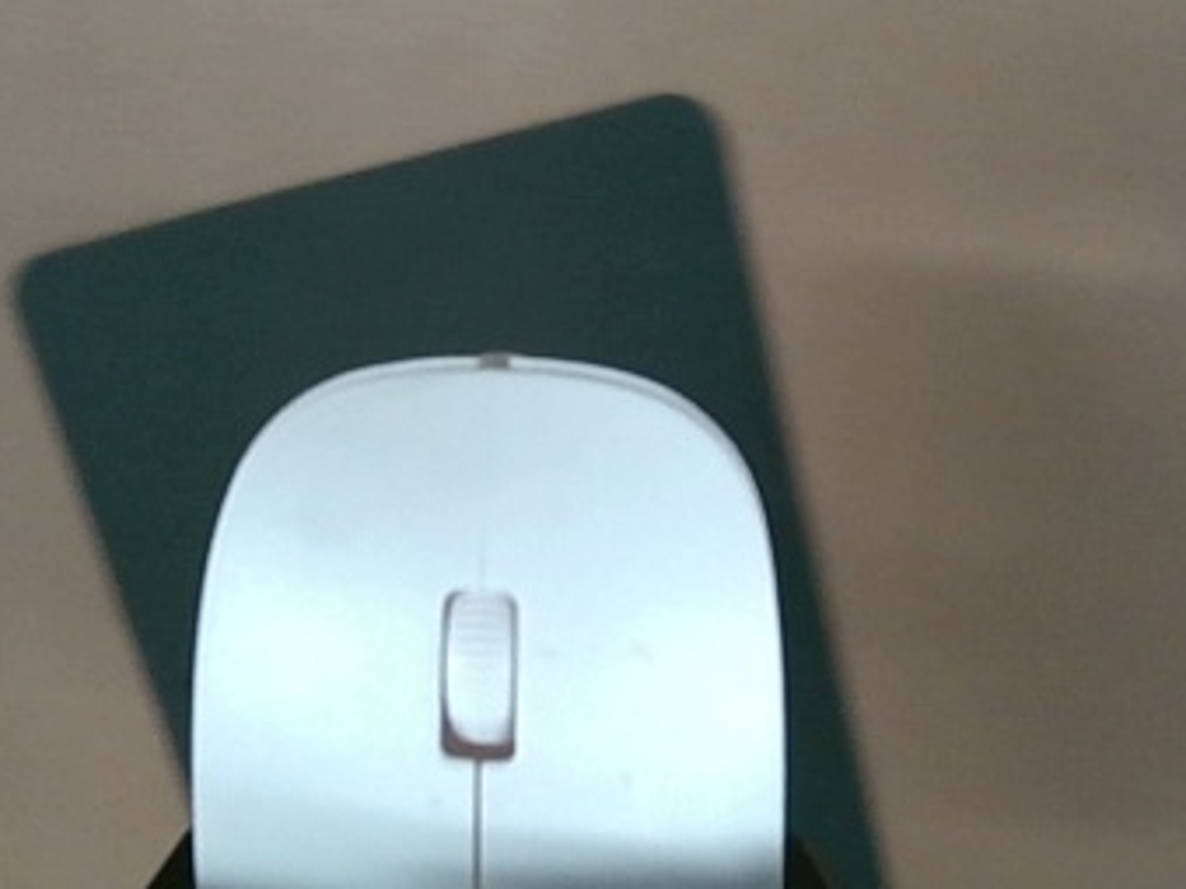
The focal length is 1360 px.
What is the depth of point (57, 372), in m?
0.304
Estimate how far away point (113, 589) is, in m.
0.318
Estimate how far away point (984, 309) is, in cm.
26.2
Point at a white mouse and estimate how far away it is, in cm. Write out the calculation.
Pixel: (488, 754)
Edges: (194, 805), (781, 805)
Apparent size = 781 - 194 = 587 px
Actual size: about 5.5 cm
Depth = focal length * actual size / apparent size = 1360 * 5.5 / 587 = 12.7 cm
